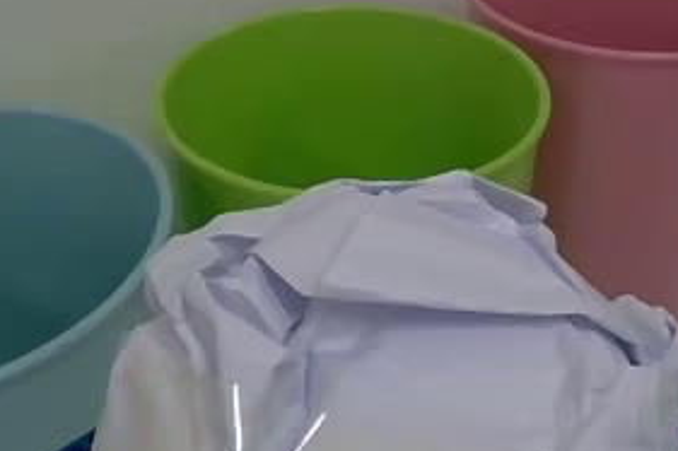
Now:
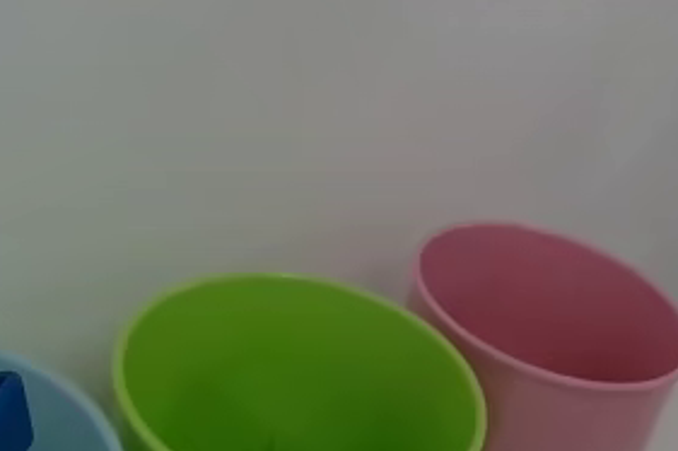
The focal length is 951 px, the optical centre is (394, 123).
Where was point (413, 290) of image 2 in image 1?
[470, 5]
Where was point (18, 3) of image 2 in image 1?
out of view
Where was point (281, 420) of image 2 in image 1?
[356, 161]
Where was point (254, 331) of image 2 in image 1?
[307, 71]
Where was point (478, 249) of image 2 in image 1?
out of view
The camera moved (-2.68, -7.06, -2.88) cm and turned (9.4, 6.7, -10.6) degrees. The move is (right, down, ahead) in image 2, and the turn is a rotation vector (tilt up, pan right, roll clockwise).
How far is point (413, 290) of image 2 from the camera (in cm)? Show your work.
Match in image 1: (470, 5)
Lens distortion: small
Without the rotation = (470, 5) rotated by (-9.4, -6.7, 10.6) degrees = (365, 167)
Disparity in y = 167 - 290 = -123 px
Pixels from centre = 167 - 123 = 44 px
Depth = (focal length × move down - pixels from centre × move ahead) / disparity = (951 × (-7.06) - 44 × (-2.88)) / (-123) = (-6714.06 - (-126.72)) / (-123) = -6587.34 / (-123) = 53.6 cm
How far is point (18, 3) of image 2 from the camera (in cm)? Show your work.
Match in image 1: out of view, so can't triangulate
Estimated depth ≈ 42.6 cm
